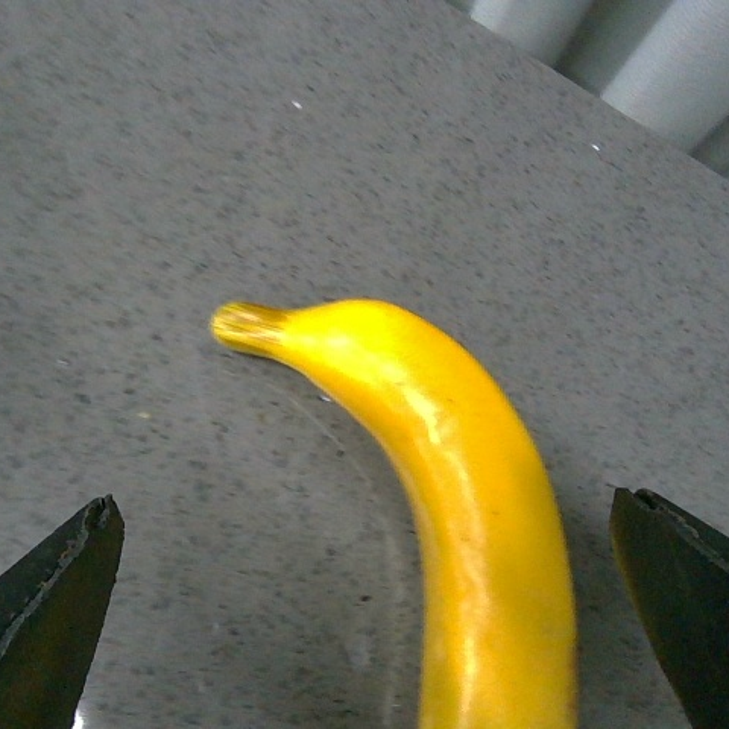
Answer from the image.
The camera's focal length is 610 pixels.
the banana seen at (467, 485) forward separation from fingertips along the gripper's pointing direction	4.7 cm
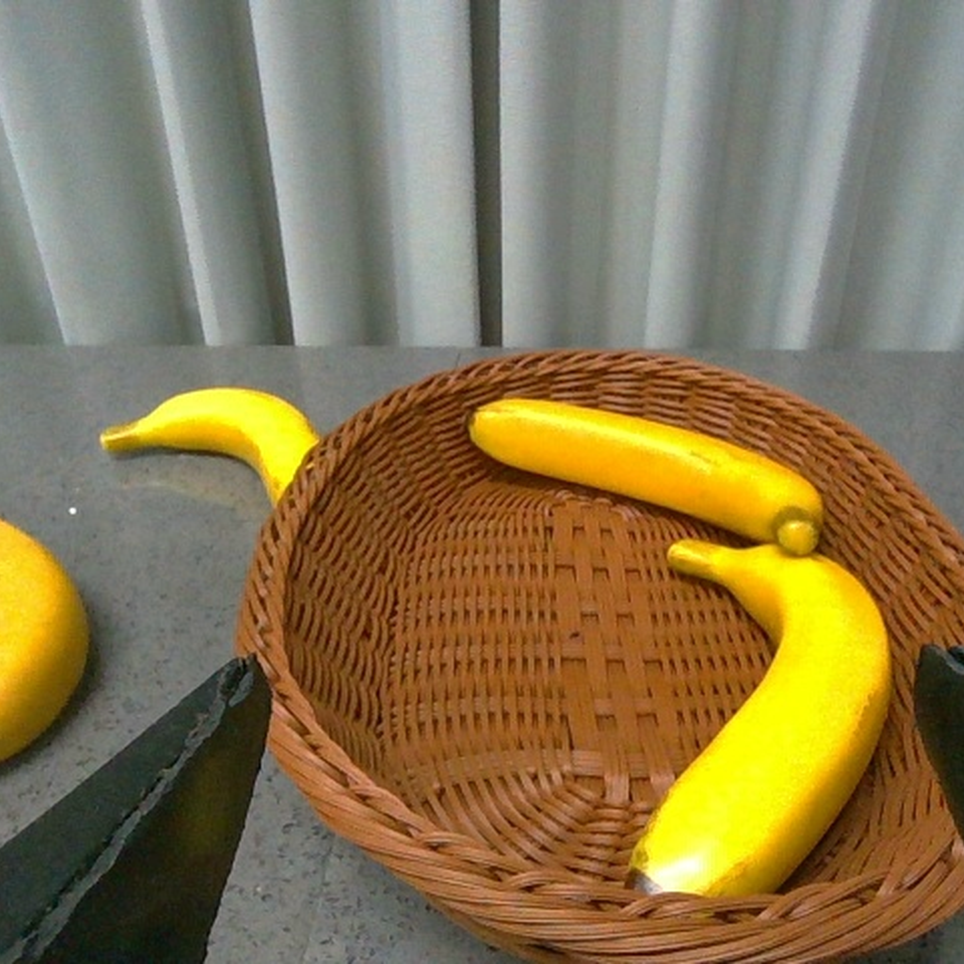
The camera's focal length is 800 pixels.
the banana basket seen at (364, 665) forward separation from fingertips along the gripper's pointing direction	15.1 cm
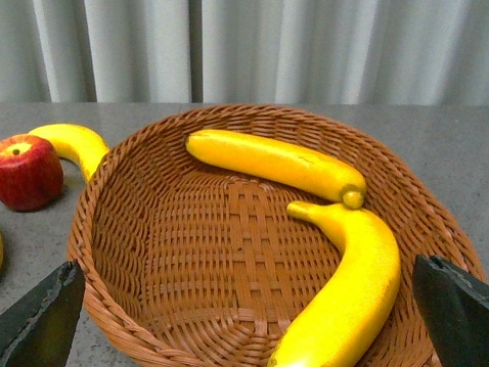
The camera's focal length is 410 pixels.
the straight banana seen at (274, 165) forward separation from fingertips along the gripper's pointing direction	26.4 cm
